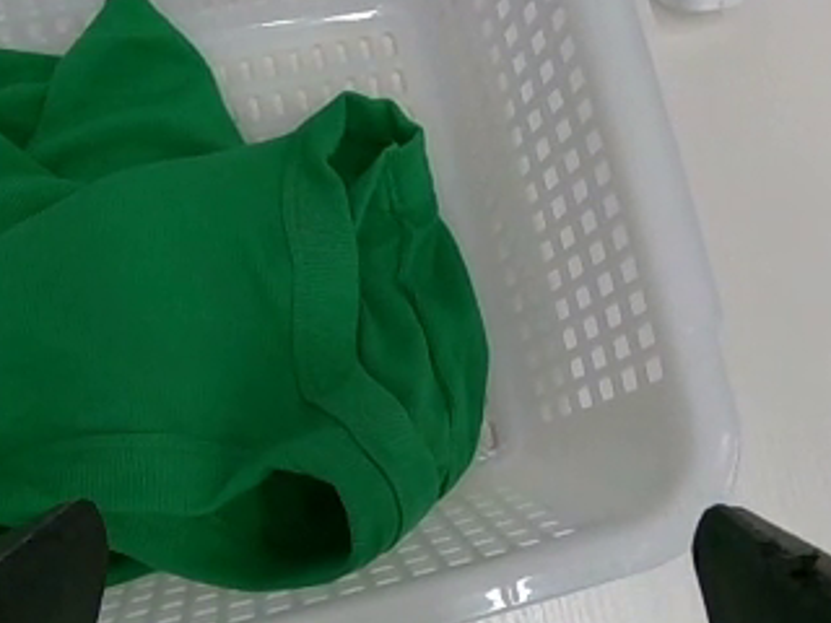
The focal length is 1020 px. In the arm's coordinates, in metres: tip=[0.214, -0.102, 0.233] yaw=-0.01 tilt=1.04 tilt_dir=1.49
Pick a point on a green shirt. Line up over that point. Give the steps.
Green shirt: pixel (110, 362)
Where the gripper would land: (356, 547)
Error right in the picture ≈ -0.072 m
Error up in the picture ≈ 0.052 m
Picture right, in the arm's axes = (cos(yaw), sin(yaw)) = (cos(-0.01), sin(-0.01)) = (1.000, -0.010)
Picture up, in the arm's axes = (-sin(yaw), cos(yaw)) = (0.010, 1.000)
Move = error right · picture right + error up · picture up = -0.072 · (1.000, -0.010) + 0.052 · (0.010, 1.000) = (-0.071, 0.053) m
Goal = tip + move = (0.214, -0.102) + (-0.071, 0.053) = (0.143, -0.049) m
Distance to move = √((-0.071)² + 0.053²) = 0.089 m
Lined up already (within 0.02 m)? 0.089 ≥ 0.02, so no
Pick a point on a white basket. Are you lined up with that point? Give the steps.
White basket: pixel (679, 284)
Where the gripper would land: (356, 547)
Error right in the picture ≈ 0.090 m
Error up in the picture ≈ 0.075 m
Picture right, in the arm's axes = (cos(yaw), sin(yaw)) = (cos(-0.01), sin(-0.01)) = (1.000, -0.010)
Picture up, in the arm's axes = (-sin(yaw), cos(yaw)) = (0.010, 1.000)
Move = error right · picture right + error up · picture up = 0.090 · (1.000, -0.010) + 0.075 · (0.010, 1.000) = (0.091, 0.074) m
Goal = tip + move = (0.214, -0.102) + (0.091, 0.074) = (0.305, -0.028) m
Distance to move = √(0.091² + 0.074²) = 0.117 m
Lined up (within 0.02 m)? 0.117 ≥ 0.02, so no
